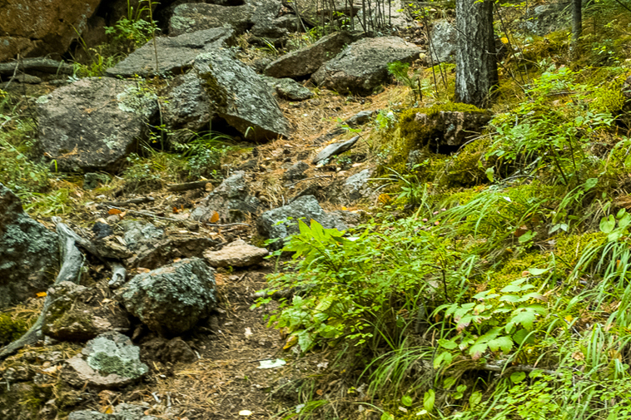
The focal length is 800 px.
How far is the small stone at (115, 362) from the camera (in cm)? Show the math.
Endpoints: (101, 334), (126, 384)
Physical span ≈ 30.2 cm
Apparent span = √((126 − 101)² + (384 − 334)²) = 56 px
Depth = focal length × physical span ÷ apparent span = 800 × 30.2 ÷ 56 = 431.4 cm
